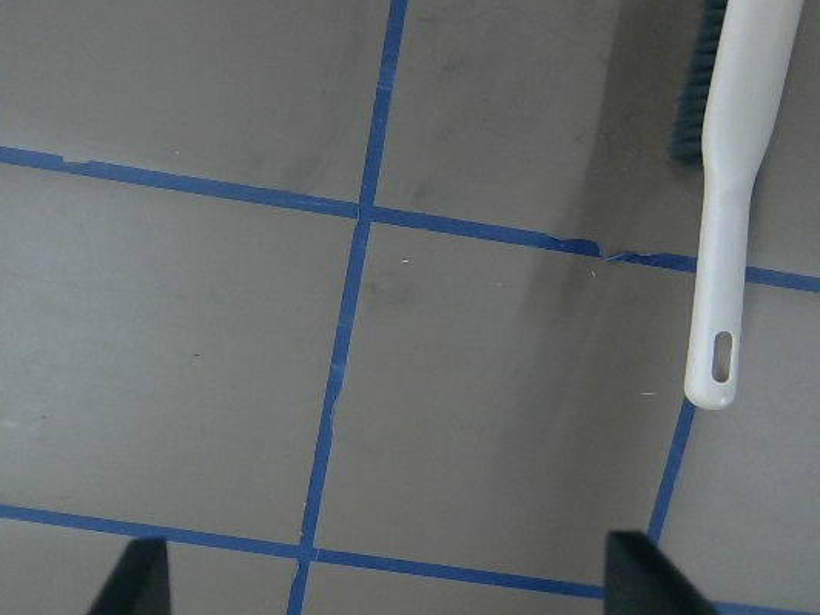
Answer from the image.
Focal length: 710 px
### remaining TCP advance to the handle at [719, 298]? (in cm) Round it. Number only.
23

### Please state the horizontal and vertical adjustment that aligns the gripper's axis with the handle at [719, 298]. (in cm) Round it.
right by 20, up by 3

